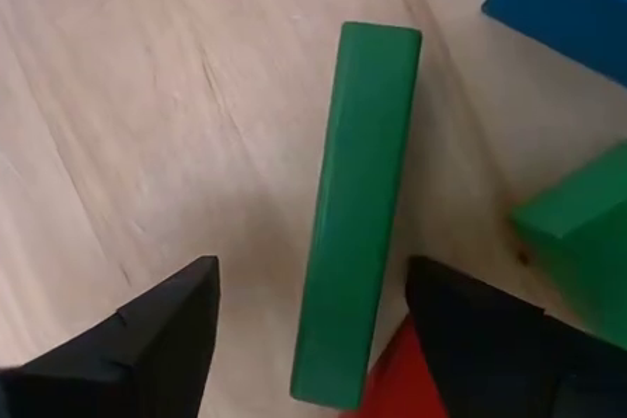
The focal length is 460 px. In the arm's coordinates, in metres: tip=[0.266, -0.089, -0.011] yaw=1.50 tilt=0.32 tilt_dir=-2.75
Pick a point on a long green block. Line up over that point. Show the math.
Long green block: pixel (356, 199)
Going straight down, the gripper lands at: (316, 283)
Error right in the picture ≈ 0.009 m
Error up in the picture ≈ 0.021 m
Picture right, in the arm's axes = (cos(yaw), sin(yaw)) = (cos(1.50), sin(1.50)) = (0.071, 0.997)
Picture up, in the arm's axes = (-sin(yaw), cos(yaw)) = (-0.997, 0.071)
Move = error right × picture right + error up × picture up = 0.009 × (0.071, 0.997) + 0.021 × (-0.997, 0.071) = (-0.020, 0.010) m
Target = tip + move = (0.266, -0.089) + (-0.020, 0.010) = (0.246, -0.079) m
Distance to move = √((-0.020)² + 0.010²) = 0.022 m
Lined up already (within 0.02 m)? 0.022 ≥ 0.02, so no
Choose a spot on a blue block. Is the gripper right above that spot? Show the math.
Blue block: pixel (622, 10)
Going straight down, the gripper lands at: (316, 283)
Error right in the picture ≈ 0.047 m
Error up in the picture ≈ 0.049 m
Picture right, in the arm's axes = (cos(yaw), sin(yaw)) = (cos(1.50), sin(1.50)) = (0.071, 0.997)
Picture up, in the arm's axes = (-sin(yaw), cos(yaw)) = (-0.997, 0.071)
Move = error right × picture right + error up × picture up = 0.047 × (0.071, 0.997) + 0.049 × (-0.997, 0.071) = (-0.046, 0.050) m
Target = tip + move = (0.266, -0.089) + (-0.046, 0.050) = (0.220, -0.039) m
Distance to move = √((-0.046)² + 0.050²) = 0.068 m
Lined up (within 0.02 m)? 0.068 ≥ 0.02, so no
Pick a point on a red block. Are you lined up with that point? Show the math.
Red block: pixel (385, 403)
Going straight down, the gripper lands at: (316, 283)
Error right in the picture ≈ 0.016 m
Error up in the picture ≈ -0.028 m
Picture right, in the arm's axes = (cos(yaw), sin(yaw)) = (cos(1.50), sin(1.50)) = (0.071, 0.997)
Picture up, in the arm's axes = (-sin(yaw), cos(yaw)) = (-0.997, 0.071)
Move = error right × picture right + error up × picture up = 0.016 × (0.071, 0.997) + (-0.028) × (-0.997, 0.071) = (0.029, 0.014) m
Target = tip + move = (0.266, -0.089) + (0.029, 0.014) = (0.295, -0.075) m
Distance to move = √(0.029² + 0.014²) = 0.032 m
Lined up (within 0.02 m)? 0.032 ≥ 0.02, so no
